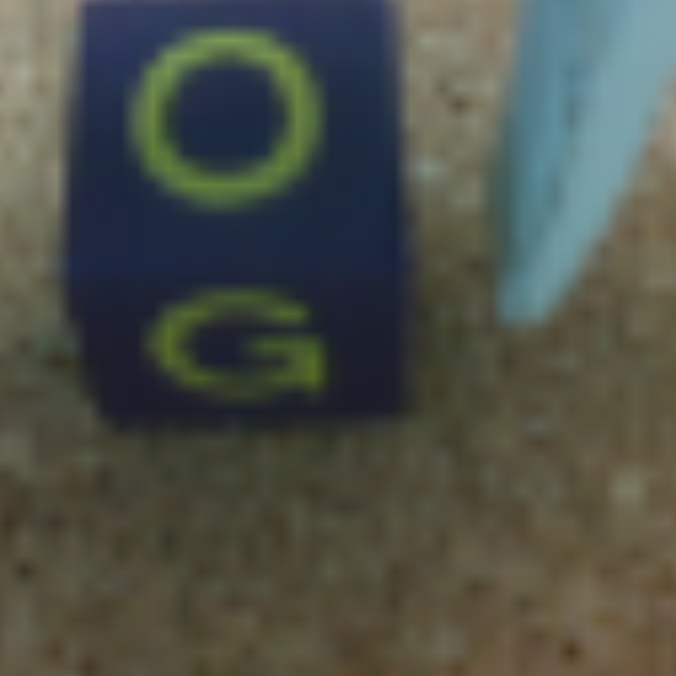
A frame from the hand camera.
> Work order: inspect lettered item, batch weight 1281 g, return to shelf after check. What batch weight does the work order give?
1281 g
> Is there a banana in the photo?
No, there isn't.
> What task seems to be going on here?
It may be reaching for the dark blue lettered object, but one still photo doesn't make the task certain.
> I'd like the distance from the camera to the purple block located at (265, 217). (in cm) Format: JSON
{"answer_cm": 17}
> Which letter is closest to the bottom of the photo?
The letter closest to the bottom is a G.
> Checking: how far is the point at (313, 313) from my camera right now, in cm? Format: JSON
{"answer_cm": 17}
